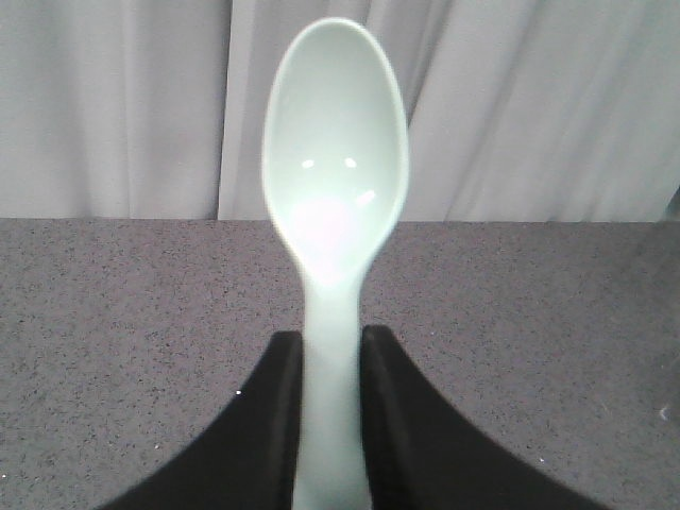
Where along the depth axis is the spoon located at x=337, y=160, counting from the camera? 14.5 centimeters
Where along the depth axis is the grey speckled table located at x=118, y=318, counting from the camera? 54.3 centimeters
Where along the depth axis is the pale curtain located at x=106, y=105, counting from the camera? 56.2 centimeters
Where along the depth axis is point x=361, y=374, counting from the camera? 10.7 centimeters
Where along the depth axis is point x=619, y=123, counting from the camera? 73.0 centimeters
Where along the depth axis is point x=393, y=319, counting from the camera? 60.3 centimeters
